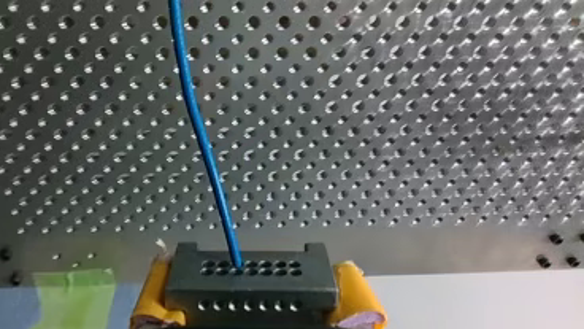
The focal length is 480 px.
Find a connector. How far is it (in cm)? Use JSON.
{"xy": [251, 278], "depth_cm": 11.7}
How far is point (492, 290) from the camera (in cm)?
76.4
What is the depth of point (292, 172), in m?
0.387
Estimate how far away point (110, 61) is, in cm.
32.5
